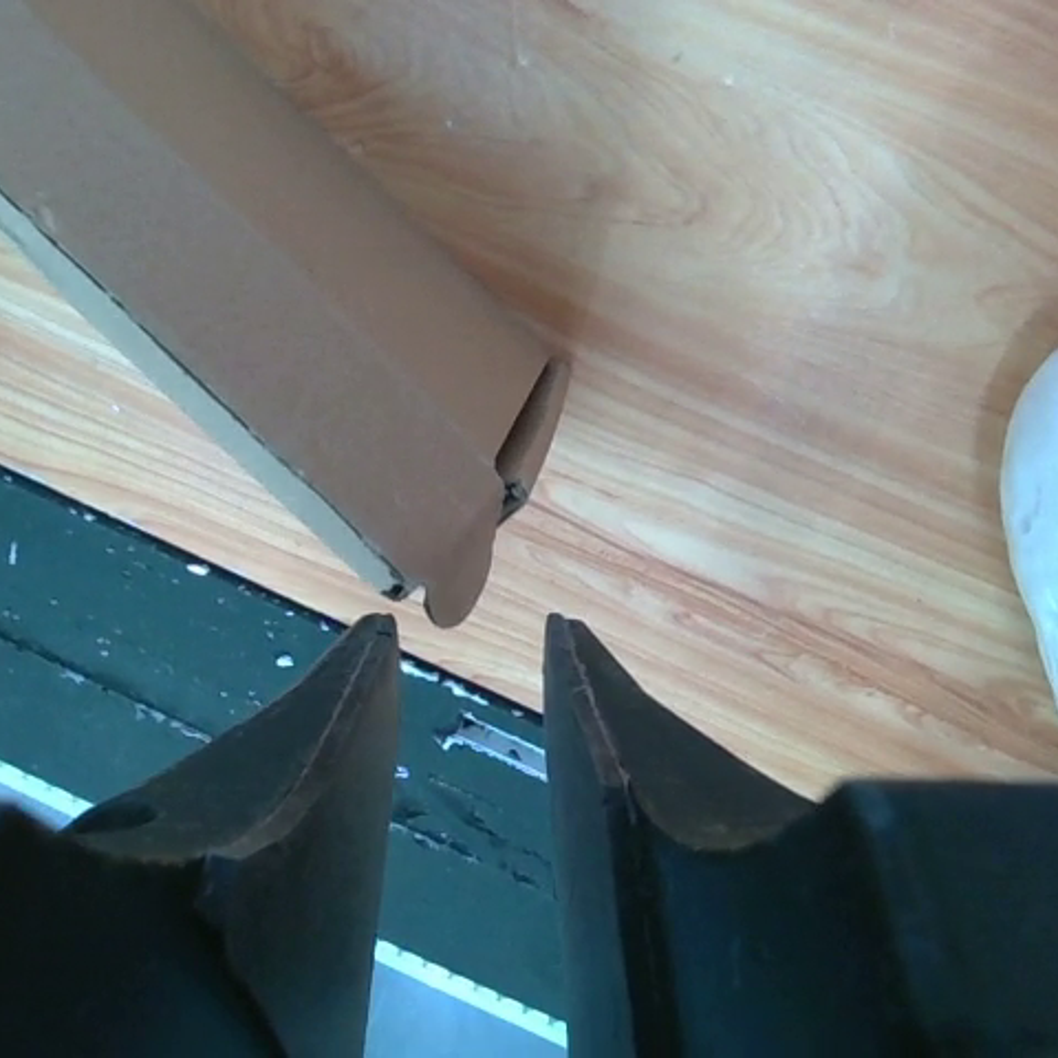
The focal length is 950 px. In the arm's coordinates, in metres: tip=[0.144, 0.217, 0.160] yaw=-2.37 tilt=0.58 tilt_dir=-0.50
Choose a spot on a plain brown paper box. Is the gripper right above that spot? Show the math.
Plain brown paper box: pixel (106, 131)
Going straight down, the gripper lands at: (454, 599)
Error right in the picture ≈ -0.056 m
Error up in the picture ≈ 0.077 m
Picture right, in the arm's axes = (cos(yaw), sin(yaw)) = (cos(-2.37), sin(-2.37)) = (-0.717, -0.697)
Picture up, in the arm's axes = (-sin(yaw), cos(yaw)) = (0.697, -0.717)
Move = error right · picture right + error up · picture up = -0.056 · (-0.717, -0.697) + 0.077 · (0.697, -0.717) = (0.094, -0.016) m
Target = tip + move = (0.144, 0.217) + (0.094, -0.016) = (0.238, 0.201) m
Length of the move = √(0.094² + (-0.016)²) = 0.095 m
Lined up (within 0.02 m)? 0.095 ≥ 0.02, so no
